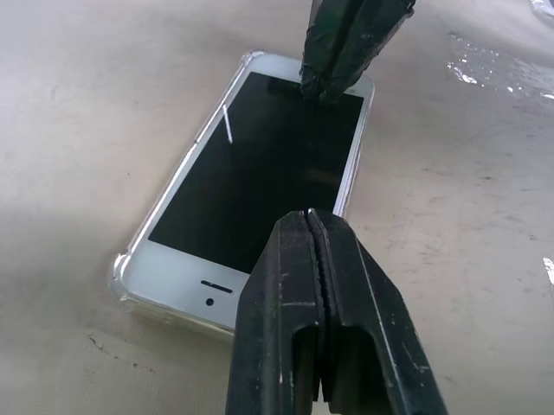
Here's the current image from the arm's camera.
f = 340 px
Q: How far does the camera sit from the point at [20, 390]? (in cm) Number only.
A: 8.0
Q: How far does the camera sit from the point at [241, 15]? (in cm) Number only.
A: 18.6
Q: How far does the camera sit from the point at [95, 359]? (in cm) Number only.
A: 8.6
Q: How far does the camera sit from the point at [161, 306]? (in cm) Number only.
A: 9.0
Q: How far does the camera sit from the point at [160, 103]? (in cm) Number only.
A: 14.2
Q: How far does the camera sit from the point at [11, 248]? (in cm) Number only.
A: 9.9
